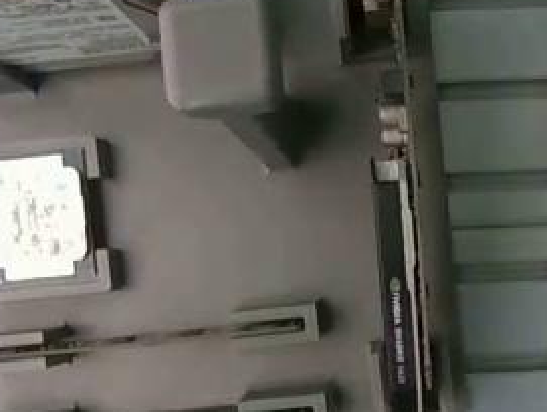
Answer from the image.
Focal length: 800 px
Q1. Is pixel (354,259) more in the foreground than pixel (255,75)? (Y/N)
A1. N

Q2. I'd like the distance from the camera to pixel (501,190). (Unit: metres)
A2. From the lens, pixel (501,190) is about 0.340 metres away.

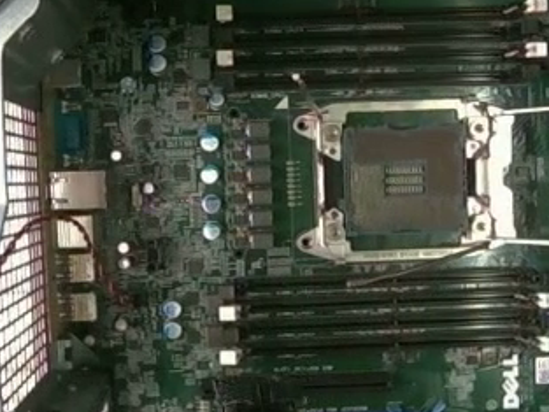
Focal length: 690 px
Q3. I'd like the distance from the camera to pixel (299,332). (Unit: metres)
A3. From the lens, pixel (299,332) is about 0.332 metres away.

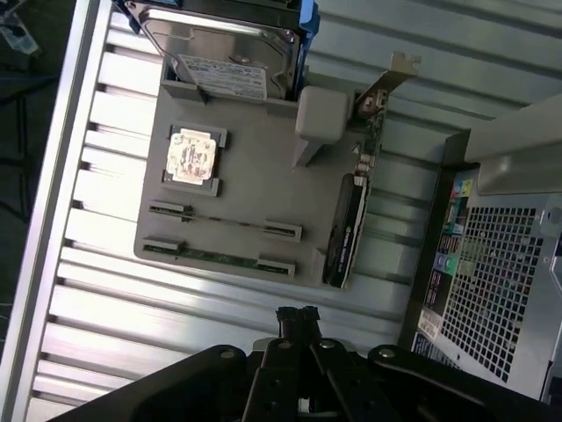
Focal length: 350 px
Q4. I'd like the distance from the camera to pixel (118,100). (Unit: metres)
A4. From the lens, pixel (118,100) is about 0.342 metres away.

